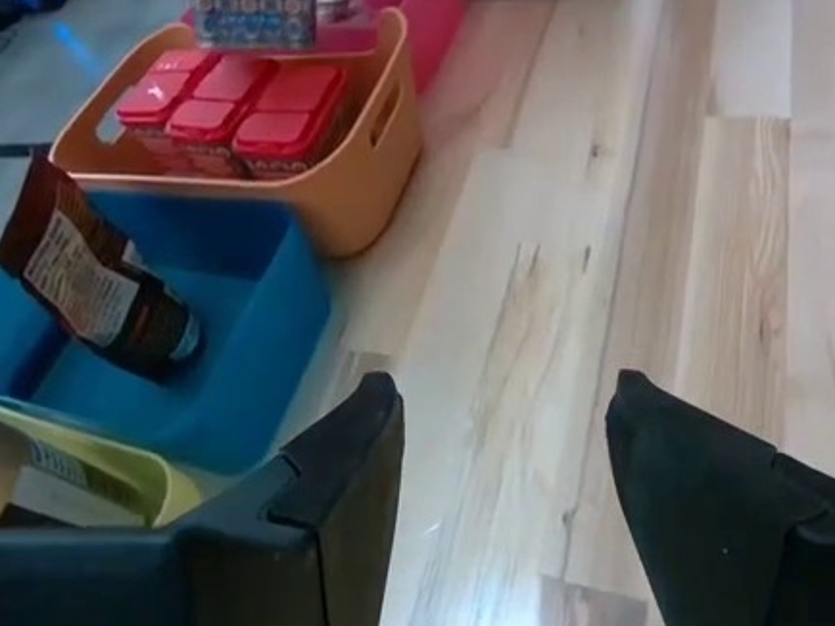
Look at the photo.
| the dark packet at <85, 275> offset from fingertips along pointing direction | 18.7 centimeters |
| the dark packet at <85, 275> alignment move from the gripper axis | Left: 18.4 centimeters, down: 3.6 centimeters |
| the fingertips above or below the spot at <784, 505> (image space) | Above |
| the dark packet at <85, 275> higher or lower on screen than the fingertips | Higher |
